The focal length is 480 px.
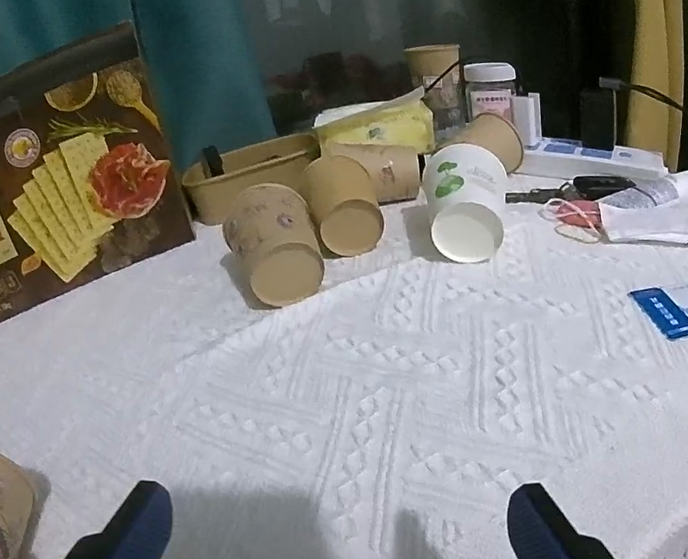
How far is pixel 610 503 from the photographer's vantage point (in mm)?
164

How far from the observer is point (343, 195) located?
1.243 feet

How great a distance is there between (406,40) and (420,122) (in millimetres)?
848

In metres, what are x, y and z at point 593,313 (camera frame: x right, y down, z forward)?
(0.161, 0.017, 0.275)

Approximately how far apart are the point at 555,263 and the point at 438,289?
3.74 inches

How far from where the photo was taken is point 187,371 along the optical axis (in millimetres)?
303

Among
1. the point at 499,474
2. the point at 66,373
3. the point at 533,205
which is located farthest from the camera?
the point at 533,205

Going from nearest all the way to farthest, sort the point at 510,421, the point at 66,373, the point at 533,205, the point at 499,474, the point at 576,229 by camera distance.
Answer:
the point at 499,474 → the point at 510,421 → the point at 66,373 → the point at 576,229 → the point at 533,205

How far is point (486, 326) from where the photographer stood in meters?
0.285

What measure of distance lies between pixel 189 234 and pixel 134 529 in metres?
0.459

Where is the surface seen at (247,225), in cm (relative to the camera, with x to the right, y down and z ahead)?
(-7.2, -4.2, 35.0)

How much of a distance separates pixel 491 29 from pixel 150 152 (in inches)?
39.67

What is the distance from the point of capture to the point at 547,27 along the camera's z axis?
3.060 feet

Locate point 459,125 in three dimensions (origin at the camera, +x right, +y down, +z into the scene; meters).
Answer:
(0.154, -0.212, 0.604)

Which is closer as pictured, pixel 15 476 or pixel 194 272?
pixel 15 476

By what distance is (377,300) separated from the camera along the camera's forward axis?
13.13 inches

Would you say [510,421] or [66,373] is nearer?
[510,421]

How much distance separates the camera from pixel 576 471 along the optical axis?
0.182m

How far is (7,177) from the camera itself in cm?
40.2

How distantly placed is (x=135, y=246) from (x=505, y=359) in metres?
0.409

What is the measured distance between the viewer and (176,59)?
0.514 m

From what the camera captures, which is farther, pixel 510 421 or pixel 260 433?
pixel 260 433

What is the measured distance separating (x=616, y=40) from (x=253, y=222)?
916 mm
